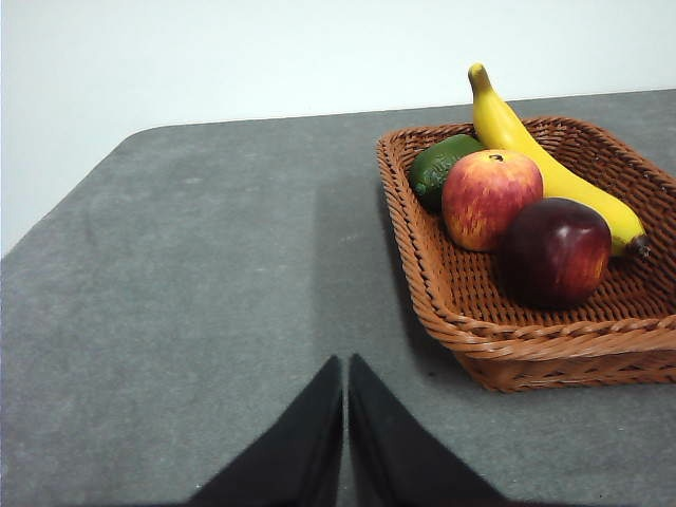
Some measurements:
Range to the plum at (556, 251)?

27.1 cm

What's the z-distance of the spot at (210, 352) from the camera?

30.3 cm

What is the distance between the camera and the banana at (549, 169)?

37.0 cm

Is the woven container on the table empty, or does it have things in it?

It has several pieces of fruit in it.

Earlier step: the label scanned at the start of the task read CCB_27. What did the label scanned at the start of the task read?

The label read CCB_27.

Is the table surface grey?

Yes, it is grey.

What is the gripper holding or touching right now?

Nothing.

